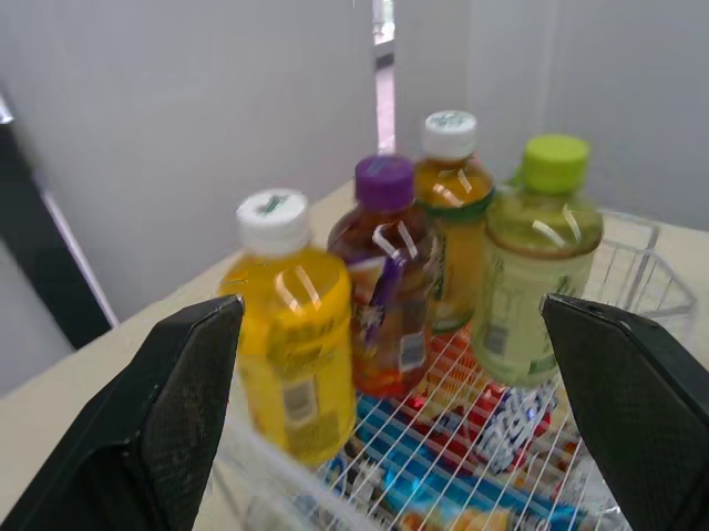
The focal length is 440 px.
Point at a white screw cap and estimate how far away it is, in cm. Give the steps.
Pixel: (271, 218)
Edges: (238, 226), (308, 218)
Apparent size = sqrt((308 - 238)^2 + (226 - 218)^2) = 70 px
Physical size ≈ 3.0 cm
Distance = focal length * physical size / apparent size = 440 * 3.0 / 70 = 18.9 cm
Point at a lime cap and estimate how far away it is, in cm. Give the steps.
Pixel: (555, 160)
Edges: (522, 157), (585, 170)
Apparent size = sqrt((585 - 522)^2 + (170 - 157)^2) = 64 px
Physical size ≈ 3.0 cm
Distance = focal length * physical size / apparent size = 440 * 3.0 / 64 = 20.6 cm
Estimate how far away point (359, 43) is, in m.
0.925
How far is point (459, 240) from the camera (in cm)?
27.8
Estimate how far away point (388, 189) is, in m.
0.210
